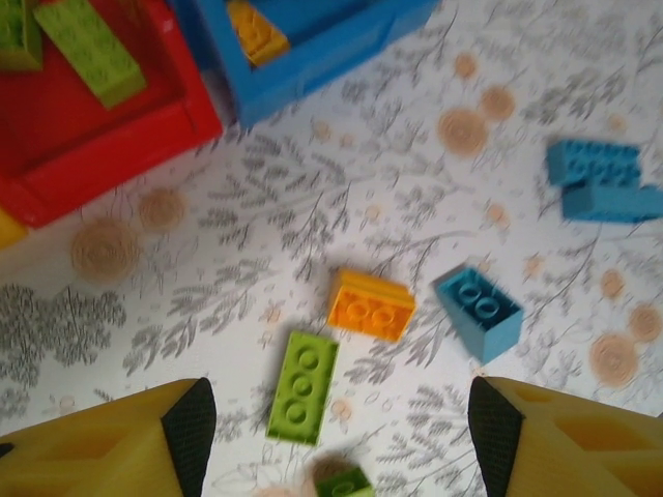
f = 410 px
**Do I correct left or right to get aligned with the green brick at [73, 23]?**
Left, I think.

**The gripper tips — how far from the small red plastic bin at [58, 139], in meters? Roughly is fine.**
0.26 m.

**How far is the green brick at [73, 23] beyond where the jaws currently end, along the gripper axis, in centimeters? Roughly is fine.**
Roughly 21 cm.

